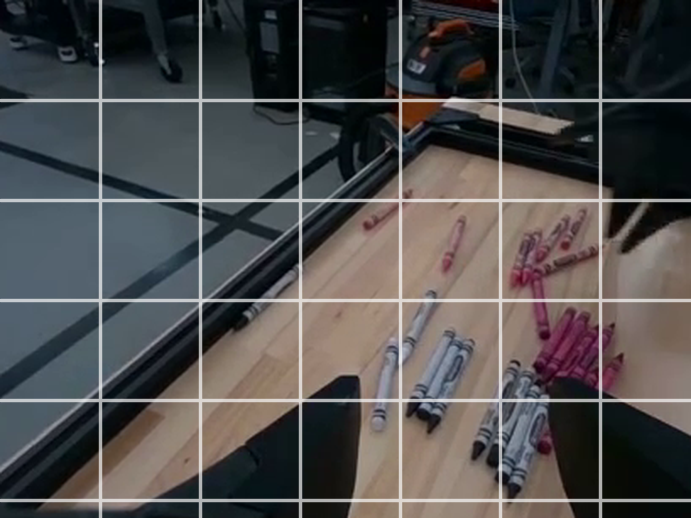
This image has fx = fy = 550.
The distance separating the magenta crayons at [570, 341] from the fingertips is 327 mm.
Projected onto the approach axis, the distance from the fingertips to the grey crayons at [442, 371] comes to 252 mm.
